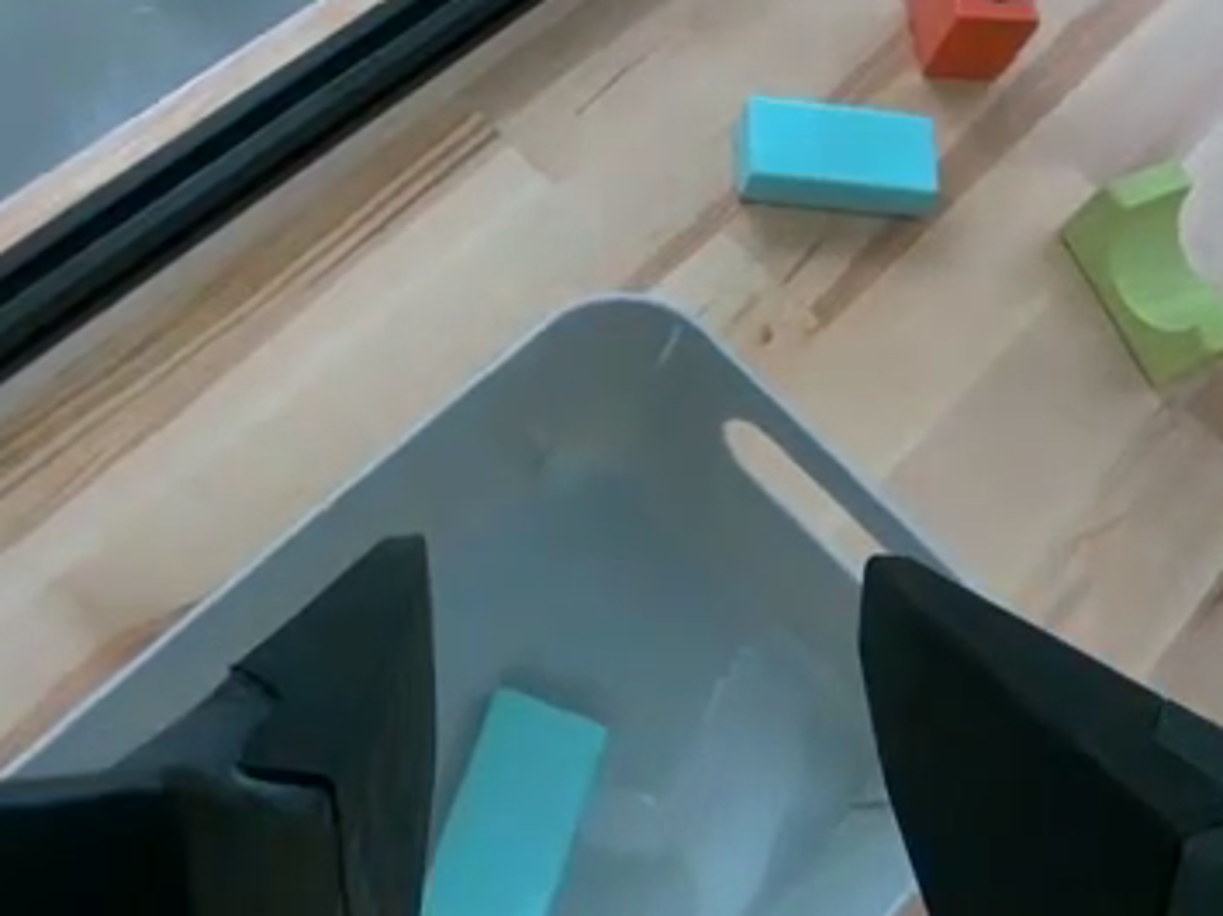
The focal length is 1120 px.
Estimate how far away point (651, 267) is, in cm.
33.8
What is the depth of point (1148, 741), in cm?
6.7
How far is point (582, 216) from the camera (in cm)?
34.0
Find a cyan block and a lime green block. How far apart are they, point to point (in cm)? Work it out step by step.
Cyan block: at (827, 153), depth ≈ 34.4 cm
Lime green block: at (1179, 323), depth ≈ 33.6 cm
Offset across the image ≈ 11.7 cm
Depth offset = 34.4 - 33.6 = 0.8 cm
Distance = sqrt(offset across the image^2 + depth offset^2) = sqrt(11.7^2 + 0.8^2) = 11.7 cm
